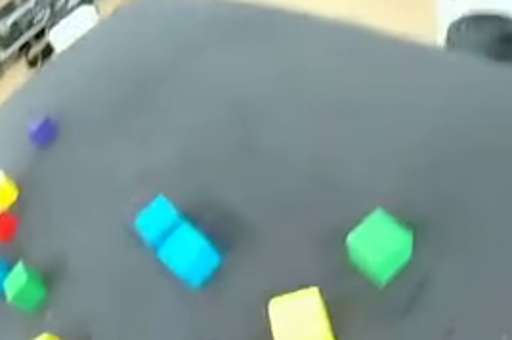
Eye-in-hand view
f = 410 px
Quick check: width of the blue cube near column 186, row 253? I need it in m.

0.041 m

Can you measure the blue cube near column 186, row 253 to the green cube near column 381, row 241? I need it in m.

0.135 m

